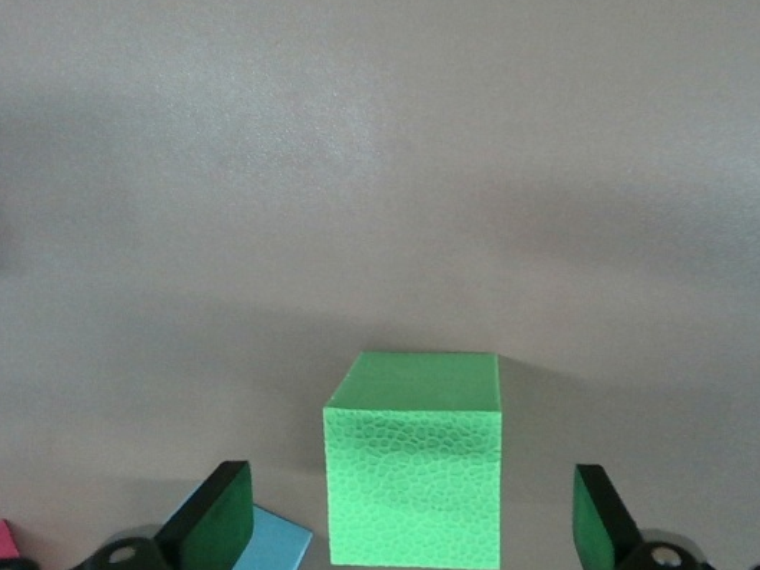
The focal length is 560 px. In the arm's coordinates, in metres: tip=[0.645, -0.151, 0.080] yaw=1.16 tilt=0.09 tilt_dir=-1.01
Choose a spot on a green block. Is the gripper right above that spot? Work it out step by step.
Green block: at (411, 419)
Spot straight below the gripper: (420, 458)
Offset right in the picture ≈ -0.002 m
Offset up in the picture ≈ 0.014 m
Picture right, in the arm's axes = (cos(yaw), sin(yaw)) = (cos(1.16), sin(1.16)) = (0.399, 0.917)
Picture up, in the arm's axes = (-sin(yaw), cos(yaw)) = (-0.917, 0.399)
Move = offset right × picture right + offset up × picture up = -0.002 × (0.399, 0.917) + 0.014 × (-0.917, 0.399) = (-0.014, 0.004) m
Goal = tip + move = (0.645, -0.151) + (-0.014, 0.004) = (0.631, -0.147) m
Distance to move = √((-0.014)² + 0.004²) = 0.015 m
Lined up (within 0.02 m)? 0.015 < 0.02, so yes
